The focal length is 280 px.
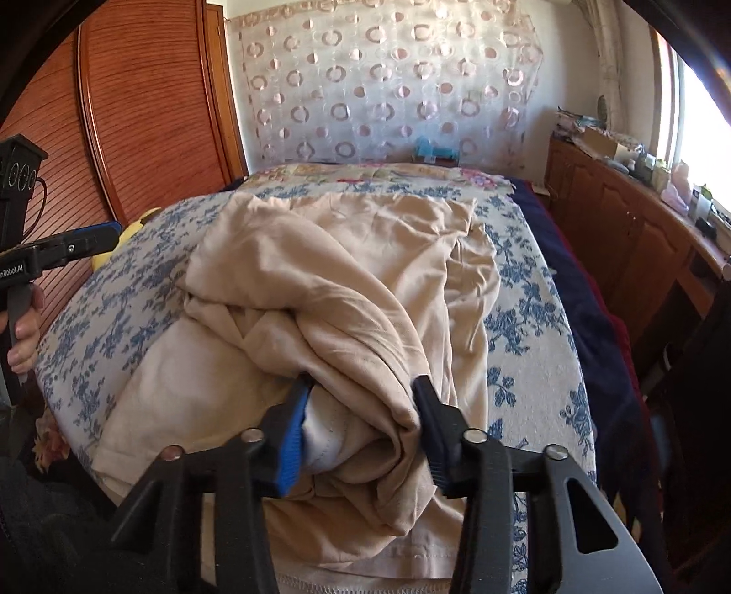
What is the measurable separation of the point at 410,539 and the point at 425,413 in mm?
73

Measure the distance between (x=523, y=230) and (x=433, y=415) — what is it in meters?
0.278

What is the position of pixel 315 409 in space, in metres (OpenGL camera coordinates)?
(-0.018, -0.036, -0.102)

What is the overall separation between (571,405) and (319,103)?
2.269 m

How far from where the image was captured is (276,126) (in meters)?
1.827

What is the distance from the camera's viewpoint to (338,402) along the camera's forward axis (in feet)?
0.350

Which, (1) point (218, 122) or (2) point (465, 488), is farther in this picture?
(1) point (218, 122)

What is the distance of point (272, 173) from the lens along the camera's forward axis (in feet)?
4.256

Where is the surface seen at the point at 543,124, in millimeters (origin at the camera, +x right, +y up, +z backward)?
(1297, 1363, -1372)

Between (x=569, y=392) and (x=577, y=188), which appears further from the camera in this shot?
(x=577, y=188)

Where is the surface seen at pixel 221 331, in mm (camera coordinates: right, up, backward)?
(-97, -11, -177)

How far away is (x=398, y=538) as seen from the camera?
0.335 feet

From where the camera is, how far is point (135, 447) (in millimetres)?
125

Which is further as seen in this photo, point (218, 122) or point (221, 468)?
point (218, 122)

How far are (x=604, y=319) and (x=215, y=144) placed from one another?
1698 mm

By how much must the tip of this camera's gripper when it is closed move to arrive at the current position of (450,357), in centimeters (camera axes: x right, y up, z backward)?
(4.9, 1.2, -2.7)

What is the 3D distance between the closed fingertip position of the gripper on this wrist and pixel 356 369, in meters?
0.029

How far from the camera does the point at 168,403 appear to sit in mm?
149

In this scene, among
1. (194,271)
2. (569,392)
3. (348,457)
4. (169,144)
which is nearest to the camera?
(348,457)

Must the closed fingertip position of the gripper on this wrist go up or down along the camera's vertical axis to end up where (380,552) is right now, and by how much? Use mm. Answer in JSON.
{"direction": "down", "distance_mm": 74}

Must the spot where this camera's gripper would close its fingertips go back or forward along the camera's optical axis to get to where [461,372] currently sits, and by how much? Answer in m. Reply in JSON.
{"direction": "forward", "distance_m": 0.026}

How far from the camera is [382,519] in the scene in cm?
9.7

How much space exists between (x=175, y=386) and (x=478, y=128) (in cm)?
216.3

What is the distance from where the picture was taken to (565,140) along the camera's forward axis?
125.7 centimetres

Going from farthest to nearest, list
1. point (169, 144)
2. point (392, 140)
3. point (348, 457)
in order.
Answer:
point (392, 140) > point (169, 144) > point (348, 457)

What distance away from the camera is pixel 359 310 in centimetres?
12.3

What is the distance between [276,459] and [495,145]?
7.222 ft
